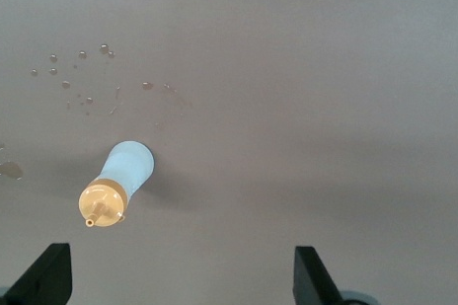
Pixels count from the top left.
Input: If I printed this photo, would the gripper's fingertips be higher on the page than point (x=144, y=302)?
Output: Yes.
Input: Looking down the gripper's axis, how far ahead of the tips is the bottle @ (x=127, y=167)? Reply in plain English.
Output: The axial distance from the jaws to the bottle @ (x=127, y=167) is 339 millimeters.
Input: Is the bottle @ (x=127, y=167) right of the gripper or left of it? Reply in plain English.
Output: Relative to the end effector, the bottle @ (x=127, y=167) falls on the left.
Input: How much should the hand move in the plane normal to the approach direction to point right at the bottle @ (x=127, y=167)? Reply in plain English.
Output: In the gripper's frame, pointing the fingers straight at the bottle @ (x=127, y=167) calls for a shift of 95 millimeters left and 49 millimeters down.
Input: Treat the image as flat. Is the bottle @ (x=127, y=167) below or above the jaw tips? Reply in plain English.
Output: In the image, the bottle @ (x=127, y=167) is above the jaw tips.
